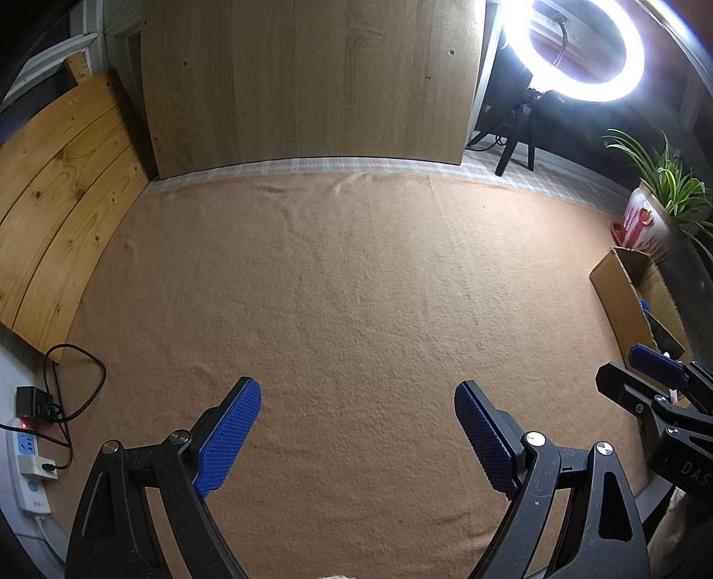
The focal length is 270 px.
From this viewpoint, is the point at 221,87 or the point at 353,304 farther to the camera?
the point at 221,87

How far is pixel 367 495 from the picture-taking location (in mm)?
168

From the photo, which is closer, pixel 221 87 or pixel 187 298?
pixel 187 298

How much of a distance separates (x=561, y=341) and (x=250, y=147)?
0.52 metres

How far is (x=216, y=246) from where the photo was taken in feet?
0.95

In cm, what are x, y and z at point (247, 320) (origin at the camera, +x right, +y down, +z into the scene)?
(-10.2, 1.7, 24.1)

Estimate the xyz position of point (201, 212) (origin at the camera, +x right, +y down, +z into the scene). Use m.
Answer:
(-0.215, -0.124, 0.321)

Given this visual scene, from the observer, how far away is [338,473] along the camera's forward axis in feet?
0.58

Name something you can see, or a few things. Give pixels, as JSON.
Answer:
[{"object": "box", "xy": [619, 285]}]

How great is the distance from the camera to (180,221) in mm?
312

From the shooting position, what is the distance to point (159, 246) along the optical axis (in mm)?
287

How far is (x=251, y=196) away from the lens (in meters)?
0.34

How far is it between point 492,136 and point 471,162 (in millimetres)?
164

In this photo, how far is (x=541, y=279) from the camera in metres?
0.29

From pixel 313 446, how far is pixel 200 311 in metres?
0.17

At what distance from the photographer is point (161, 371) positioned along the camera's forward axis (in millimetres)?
205

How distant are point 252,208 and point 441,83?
0.35 metres

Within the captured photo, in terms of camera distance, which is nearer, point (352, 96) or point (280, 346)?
point (280, 346)
